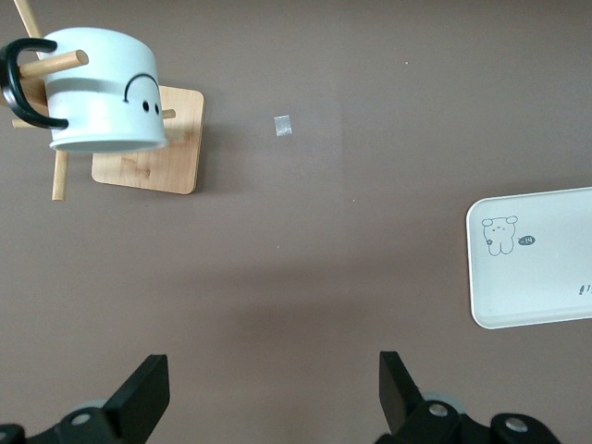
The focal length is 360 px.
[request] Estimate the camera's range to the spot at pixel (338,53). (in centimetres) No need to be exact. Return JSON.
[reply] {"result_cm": 55}
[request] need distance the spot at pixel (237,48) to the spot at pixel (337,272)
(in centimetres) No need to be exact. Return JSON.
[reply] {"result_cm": 38}
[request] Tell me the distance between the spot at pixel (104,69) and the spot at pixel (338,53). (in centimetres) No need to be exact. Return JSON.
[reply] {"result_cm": 38}
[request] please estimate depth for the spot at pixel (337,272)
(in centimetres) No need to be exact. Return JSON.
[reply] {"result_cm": 58}
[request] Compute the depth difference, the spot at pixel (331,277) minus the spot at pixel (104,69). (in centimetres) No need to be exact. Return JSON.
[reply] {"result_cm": 31}
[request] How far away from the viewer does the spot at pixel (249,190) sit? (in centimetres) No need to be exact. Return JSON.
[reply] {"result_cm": 57}
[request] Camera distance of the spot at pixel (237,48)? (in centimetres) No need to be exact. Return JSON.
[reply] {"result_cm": 55}
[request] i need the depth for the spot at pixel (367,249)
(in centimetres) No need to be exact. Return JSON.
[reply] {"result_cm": 58}
